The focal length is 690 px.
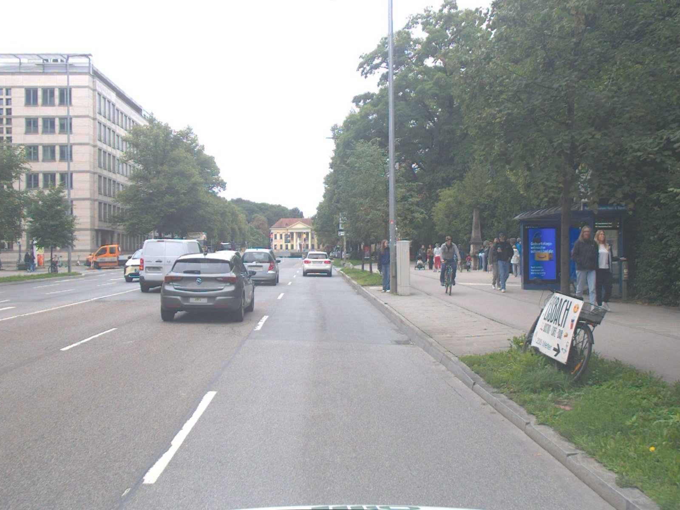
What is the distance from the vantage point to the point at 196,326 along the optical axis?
13506 mm

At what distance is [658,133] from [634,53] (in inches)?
65.8

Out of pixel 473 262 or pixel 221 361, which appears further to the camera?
pixel 473 262

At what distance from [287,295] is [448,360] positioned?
43.7 ft

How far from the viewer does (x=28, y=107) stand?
77.8 m

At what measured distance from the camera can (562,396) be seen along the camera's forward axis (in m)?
6.98

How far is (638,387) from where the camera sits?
22.8 ft

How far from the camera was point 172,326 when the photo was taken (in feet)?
43.8

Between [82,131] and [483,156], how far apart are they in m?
77.7

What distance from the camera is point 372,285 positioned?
2600 centimetres

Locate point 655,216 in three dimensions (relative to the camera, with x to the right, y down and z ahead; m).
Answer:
(8.12, -0.93, 17.82)

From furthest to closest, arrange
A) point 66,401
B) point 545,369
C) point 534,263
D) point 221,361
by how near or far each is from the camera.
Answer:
point 534,263 → point 221,361 → point 545,369 → point 66,401

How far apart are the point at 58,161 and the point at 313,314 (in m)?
70.2

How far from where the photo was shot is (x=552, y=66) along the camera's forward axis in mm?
8374

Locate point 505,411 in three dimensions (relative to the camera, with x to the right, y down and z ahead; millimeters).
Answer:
(1637, 1474, 6831)

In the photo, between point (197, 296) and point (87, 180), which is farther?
point (87, 180)

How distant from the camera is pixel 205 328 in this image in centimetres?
1323

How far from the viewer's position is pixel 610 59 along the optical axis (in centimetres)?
821

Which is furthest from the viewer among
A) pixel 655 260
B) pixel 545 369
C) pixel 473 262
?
pixel 473 262

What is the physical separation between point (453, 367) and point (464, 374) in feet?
1.95

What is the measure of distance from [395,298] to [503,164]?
38.1 ft

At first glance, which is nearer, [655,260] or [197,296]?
[197,296]

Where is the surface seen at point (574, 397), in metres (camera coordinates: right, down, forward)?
(2.35, 1.36, 6.92)
